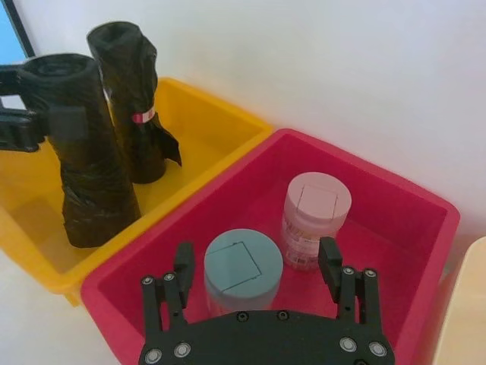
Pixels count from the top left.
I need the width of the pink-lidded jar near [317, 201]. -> 4.4 centimeters.
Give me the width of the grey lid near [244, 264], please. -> 4.8 centimeters.
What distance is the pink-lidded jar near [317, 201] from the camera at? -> 22.5 centimeters.
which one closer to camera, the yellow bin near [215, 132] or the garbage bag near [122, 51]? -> The garbage bag.
